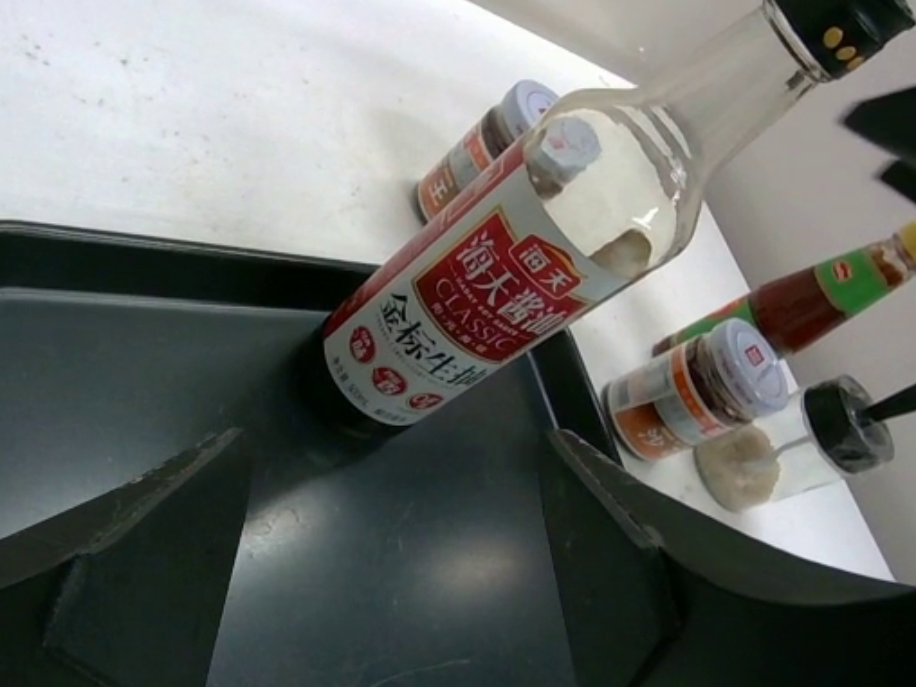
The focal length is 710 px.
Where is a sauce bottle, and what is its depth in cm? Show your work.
Position in the image: (806, 303)
Edge pixels: (786, 276), (817, 339)
Size in pixels = sqrt((817 - 786)^2 + (339 - 276)^2) = 70 px
Real size ≈ 4.7 cm
Depth = focal length * real size / size in pixels = 710 * 4.7 / 70 = 47.7 cm
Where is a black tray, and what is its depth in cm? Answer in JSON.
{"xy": [393, 646], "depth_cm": 29.4}
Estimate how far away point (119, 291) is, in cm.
28.8
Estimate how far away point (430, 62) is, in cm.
53.6
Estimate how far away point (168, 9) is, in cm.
38.5
